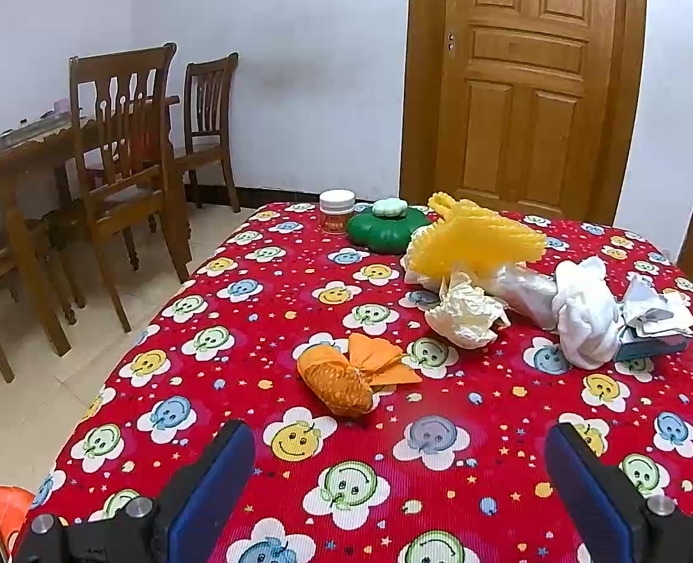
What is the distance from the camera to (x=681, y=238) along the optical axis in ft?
4.055

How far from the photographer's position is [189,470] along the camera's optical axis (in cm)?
8.1

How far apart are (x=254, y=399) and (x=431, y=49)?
1764 millimetres

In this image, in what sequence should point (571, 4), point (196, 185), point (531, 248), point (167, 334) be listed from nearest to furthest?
point (531, 248)
point (167, 334)
point (571, 4)
point (196, 185)

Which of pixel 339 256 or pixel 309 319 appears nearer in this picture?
pixel 309 319

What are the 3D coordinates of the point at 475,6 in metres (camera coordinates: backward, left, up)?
(-1.417, -0.532, 1.292)

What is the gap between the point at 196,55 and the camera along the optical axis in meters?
1.946

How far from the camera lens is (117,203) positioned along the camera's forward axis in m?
1.172

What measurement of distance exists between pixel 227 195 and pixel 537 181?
1.654 m

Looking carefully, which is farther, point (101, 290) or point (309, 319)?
point (101, 290)

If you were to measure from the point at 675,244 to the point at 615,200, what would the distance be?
354 mm

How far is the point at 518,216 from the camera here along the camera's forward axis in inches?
19.43

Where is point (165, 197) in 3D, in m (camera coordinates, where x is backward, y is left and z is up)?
(-1.325, 0.674, 0.318)

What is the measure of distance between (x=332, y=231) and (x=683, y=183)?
5.198ft

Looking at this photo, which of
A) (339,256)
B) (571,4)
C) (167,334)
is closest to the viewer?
(167,334)

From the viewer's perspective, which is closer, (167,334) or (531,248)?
(531,248)

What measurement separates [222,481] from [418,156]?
1.821 m

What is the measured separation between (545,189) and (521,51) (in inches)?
26.63

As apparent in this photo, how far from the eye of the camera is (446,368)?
0.248 meters

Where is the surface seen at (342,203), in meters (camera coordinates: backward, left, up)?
(-0.434, 0.005, 0.087)

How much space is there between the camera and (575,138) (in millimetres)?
1476

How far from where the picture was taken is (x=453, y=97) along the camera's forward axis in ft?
5.513

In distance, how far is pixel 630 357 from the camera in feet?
0.757
